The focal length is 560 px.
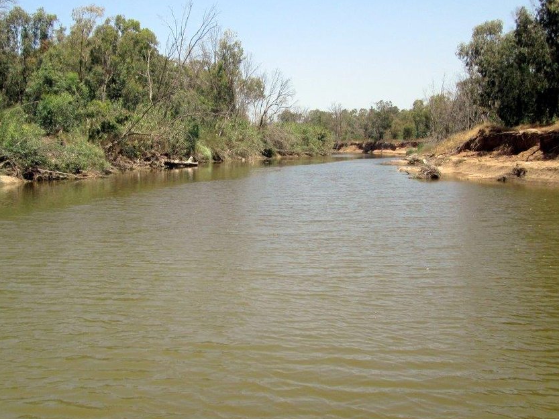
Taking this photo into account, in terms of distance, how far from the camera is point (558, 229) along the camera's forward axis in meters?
13.6

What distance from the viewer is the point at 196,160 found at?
152 ft

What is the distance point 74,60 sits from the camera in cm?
4508

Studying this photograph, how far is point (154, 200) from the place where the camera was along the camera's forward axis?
19.9 m

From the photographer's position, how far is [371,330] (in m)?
6.58

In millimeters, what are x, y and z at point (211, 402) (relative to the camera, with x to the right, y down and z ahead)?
(-600, 1683, 4829)

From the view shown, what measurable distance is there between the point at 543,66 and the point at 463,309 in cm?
3293

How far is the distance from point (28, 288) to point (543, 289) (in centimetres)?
773

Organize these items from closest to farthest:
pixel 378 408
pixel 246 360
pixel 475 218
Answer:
pixel 378 408 → pixel 246 360 → pixel 475 218

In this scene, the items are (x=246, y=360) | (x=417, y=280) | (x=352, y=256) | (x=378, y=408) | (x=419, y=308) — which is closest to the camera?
(x=378, y=408)

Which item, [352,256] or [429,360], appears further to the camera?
[352,256]

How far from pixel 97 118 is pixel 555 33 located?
28.8 m

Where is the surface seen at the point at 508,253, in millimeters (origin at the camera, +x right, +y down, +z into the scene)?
(4466, 852, 11132)

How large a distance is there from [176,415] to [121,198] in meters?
17.0

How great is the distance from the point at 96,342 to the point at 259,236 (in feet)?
22.6

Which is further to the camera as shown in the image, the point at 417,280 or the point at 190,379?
the point at 417,280

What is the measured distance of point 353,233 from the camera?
1310 cm

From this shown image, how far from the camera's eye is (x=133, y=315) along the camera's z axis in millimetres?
7097

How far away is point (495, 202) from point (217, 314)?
14.8 m

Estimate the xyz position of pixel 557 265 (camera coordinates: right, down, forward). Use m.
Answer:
(4.87, 0.99, 10.02)

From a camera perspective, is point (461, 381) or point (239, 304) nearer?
point (461, 381)

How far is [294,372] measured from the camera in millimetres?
5445

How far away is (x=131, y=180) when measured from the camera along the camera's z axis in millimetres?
29361
